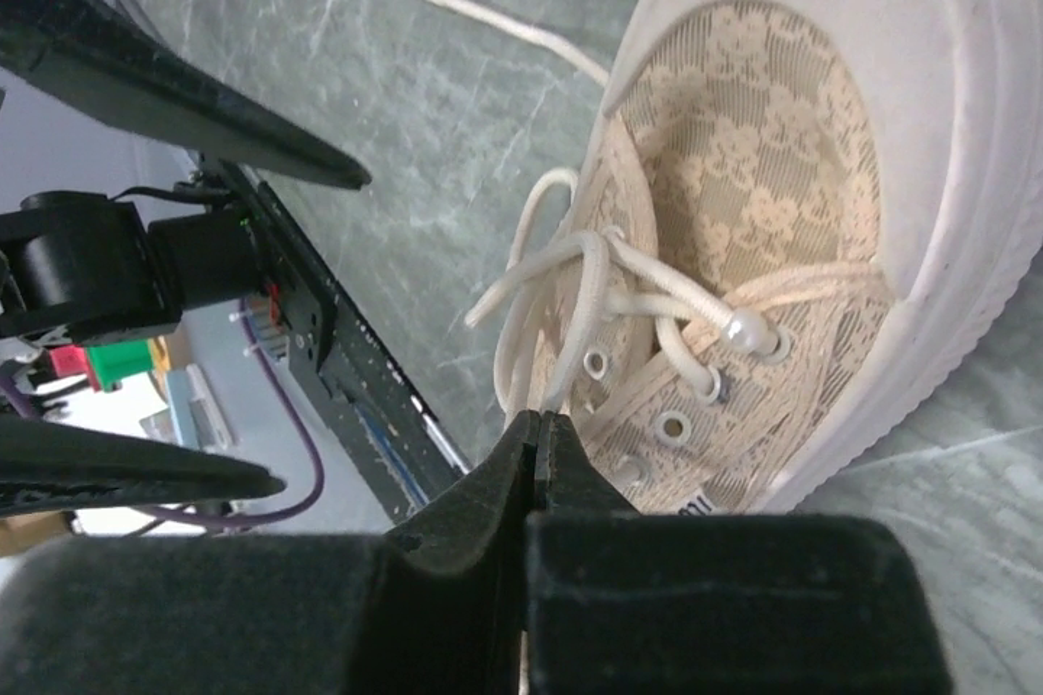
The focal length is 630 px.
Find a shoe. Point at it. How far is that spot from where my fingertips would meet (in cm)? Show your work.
Where the fingertips would meet: at (546, 423), depth ≈ 14.9 cm
Shoe: at (769, 278), depth ≈ 12.7 cm
Forward = object depth − fingertip depth = 12.7 − 14.9 = -2.2 cm
Right of the fingertips ≈ 4.6 cm
Down from the fingertips ≈ -3.2 cm
Total distance = √(forward² + right² + down²) = √((-2.2)² + 4.6² + (-3.2)²) = 6.0 cm
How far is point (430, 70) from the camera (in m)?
0.265
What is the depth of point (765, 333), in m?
0.130
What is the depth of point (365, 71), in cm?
30.1
